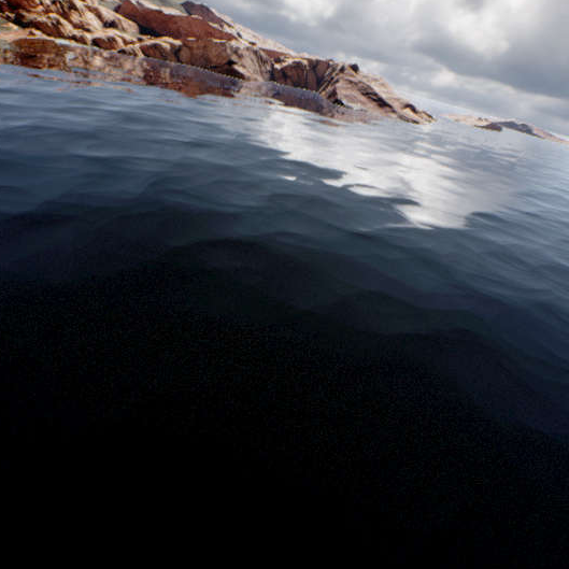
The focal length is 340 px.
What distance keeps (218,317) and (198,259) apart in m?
4.28

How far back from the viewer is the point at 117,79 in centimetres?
5352

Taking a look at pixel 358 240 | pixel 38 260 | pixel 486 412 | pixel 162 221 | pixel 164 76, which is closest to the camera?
pixel 486 412

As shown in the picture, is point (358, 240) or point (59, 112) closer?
point (358, 240)

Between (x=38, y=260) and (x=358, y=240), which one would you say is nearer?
(x=38, y=260)

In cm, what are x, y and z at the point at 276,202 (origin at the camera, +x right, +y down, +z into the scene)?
(-57, -592, 2501)

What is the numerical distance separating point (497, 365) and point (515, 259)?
15004 millimetres

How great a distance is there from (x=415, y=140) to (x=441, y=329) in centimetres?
6660

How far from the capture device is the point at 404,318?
16.4m

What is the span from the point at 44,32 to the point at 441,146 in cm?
8867

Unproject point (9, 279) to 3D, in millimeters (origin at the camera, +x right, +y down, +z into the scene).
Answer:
(-10198, -199, 12492)

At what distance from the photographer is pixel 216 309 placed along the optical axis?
1380cm

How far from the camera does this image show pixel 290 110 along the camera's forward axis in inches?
2674

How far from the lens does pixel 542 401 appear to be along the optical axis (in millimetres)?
13765

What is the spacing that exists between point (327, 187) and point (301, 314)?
19171 mm

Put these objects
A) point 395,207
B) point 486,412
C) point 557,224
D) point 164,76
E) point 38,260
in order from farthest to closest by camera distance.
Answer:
1. point 164,76
2. point 557,224
3. point 395,207
4. point 38,260
5. point 486,412

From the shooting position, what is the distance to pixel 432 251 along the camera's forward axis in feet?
79.0

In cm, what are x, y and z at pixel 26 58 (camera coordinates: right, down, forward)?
(-3844, -3359, 5064)

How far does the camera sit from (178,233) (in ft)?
59.3

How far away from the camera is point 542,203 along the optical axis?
4656cm

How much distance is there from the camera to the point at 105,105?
37.5 m

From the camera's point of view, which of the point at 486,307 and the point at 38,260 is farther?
the point at 486,307

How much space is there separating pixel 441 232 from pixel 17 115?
1415 inches
